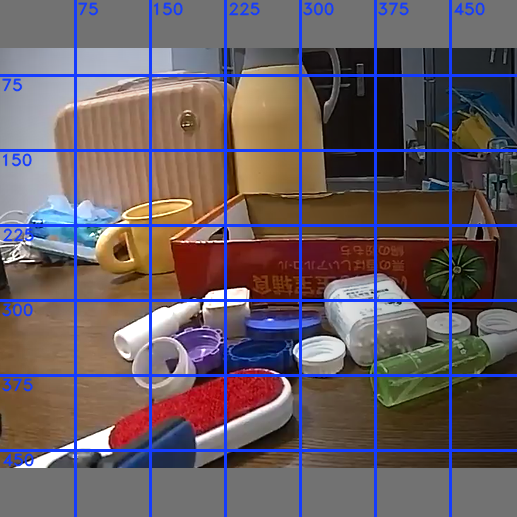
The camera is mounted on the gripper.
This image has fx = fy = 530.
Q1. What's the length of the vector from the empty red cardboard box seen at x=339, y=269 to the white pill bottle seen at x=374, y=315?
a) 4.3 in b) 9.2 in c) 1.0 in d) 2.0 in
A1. a

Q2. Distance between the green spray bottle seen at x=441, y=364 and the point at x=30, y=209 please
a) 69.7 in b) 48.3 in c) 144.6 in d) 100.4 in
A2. c

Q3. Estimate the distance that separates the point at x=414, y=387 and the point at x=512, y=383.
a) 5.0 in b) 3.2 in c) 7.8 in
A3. b

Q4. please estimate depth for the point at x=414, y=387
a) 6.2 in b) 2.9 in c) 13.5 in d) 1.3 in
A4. c

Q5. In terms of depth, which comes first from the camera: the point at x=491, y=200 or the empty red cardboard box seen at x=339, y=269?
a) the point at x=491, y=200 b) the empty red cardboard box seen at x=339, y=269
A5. b

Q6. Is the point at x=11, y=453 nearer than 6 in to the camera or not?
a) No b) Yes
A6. a

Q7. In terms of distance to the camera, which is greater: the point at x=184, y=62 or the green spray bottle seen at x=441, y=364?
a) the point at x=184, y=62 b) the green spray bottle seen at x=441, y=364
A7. a

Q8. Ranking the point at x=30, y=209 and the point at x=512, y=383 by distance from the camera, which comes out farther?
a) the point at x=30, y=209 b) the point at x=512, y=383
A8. a

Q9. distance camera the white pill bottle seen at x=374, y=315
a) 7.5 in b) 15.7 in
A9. b

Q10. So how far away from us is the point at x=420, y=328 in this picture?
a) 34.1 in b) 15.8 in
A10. b

